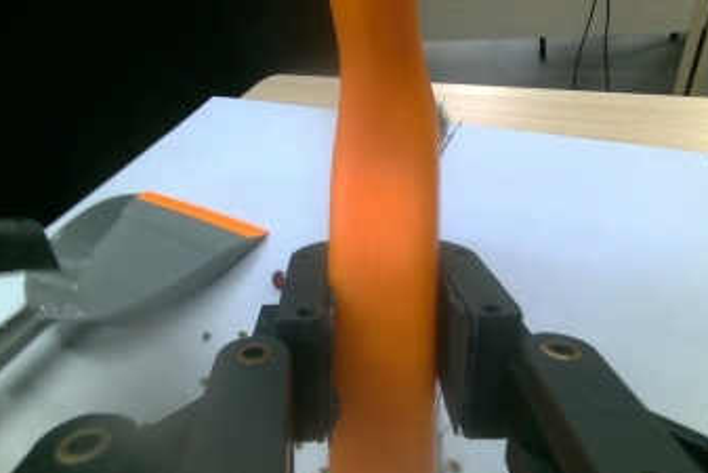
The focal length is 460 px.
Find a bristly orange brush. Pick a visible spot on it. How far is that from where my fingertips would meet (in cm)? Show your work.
Where the fingertips would meet: at (373, 278), depth ≈ 11.2 cm
Bristly orange brush: at (383, 225), depth ≈ 8.7 cm
Ahead = object depth - fingertip depth = 8.7 - 11.2 = -2.5 cm
Right of the fingertips ≈ 0.0 cm
Down from the fingertips ≈ -1.1 cm
Distance = √(ahead² + right² + down²) = √((-2.5)² + 0.0² + (-1.1)²) = 2.7 cm
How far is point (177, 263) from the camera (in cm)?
36.9
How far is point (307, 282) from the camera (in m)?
0.090
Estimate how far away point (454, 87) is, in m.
0.481
